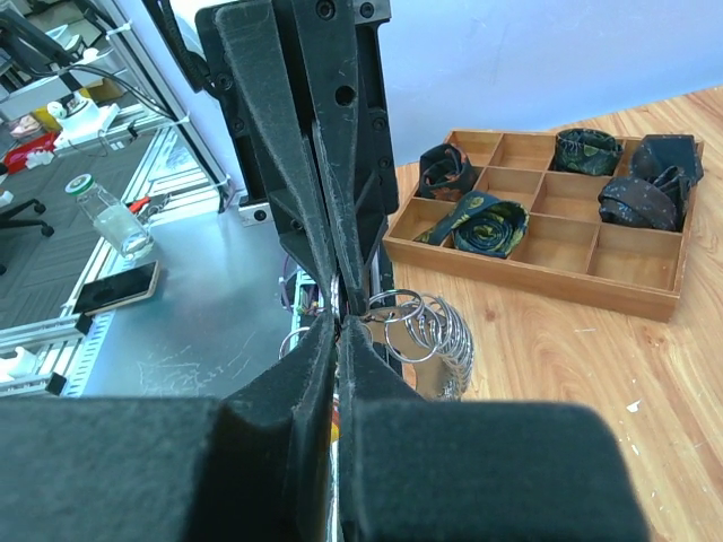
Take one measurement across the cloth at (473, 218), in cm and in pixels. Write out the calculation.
Actual size ~ 8.3 cm
Opposite edges: (467, 251), (479, 190)
Apparent size = sqrt((479 - 467)**2 + (251 - 190)**2) = 62 px
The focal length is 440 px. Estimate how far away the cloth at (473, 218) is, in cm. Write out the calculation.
Depth = focal length * actual size / apparent size = 440 * 8.3 / 62 = 58.9 cm
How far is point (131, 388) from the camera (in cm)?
62.7
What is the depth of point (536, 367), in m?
0.483
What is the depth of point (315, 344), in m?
0.112
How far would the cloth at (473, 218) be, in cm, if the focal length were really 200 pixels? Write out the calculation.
Depth = focal length * actual size / apparent size = 200 * 8.3 / 62 = 26.8 cm
